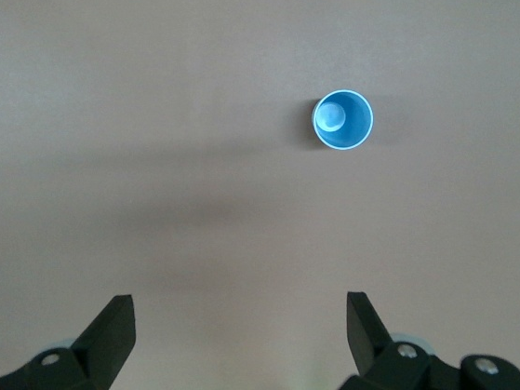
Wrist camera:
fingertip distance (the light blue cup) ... 45.0 centimeters
